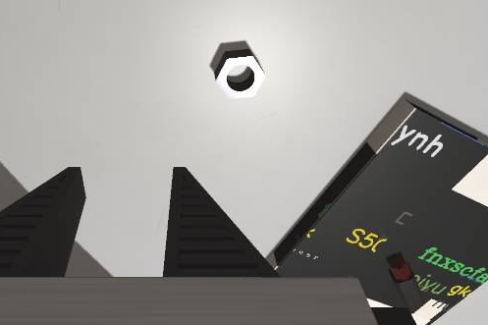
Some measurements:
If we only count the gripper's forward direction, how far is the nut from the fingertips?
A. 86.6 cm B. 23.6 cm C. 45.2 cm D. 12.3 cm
D.
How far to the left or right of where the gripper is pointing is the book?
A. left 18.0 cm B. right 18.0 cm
B.
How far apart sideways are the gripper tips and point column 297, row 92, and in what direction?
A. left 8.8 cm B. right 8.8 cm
B.
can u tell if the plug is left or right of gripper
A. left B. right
B.
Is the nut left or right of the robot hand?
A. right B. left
A.
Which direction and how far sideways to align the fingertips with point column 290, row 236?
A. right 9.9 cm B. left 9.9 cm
A.
